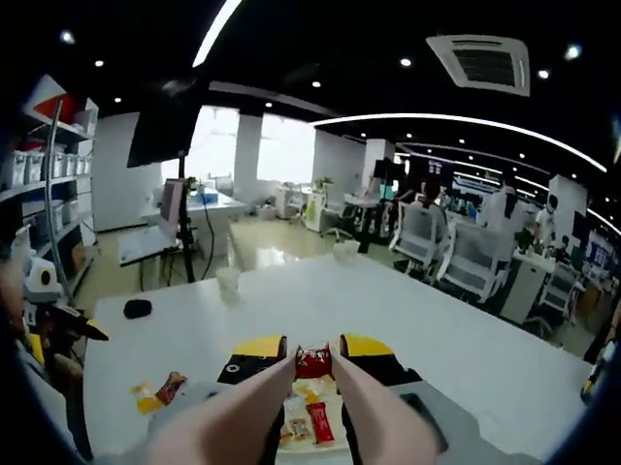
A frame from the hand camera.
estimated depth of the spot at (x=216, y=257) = 2.466 m
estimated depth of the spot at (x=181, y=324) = 0.431 m
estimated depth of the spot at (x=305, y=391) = 0.304 m
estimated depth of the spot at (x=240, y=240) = 3.176 m
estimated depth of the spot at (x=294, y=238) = 3.531 m
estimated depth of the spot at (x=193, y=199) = 2.199 m
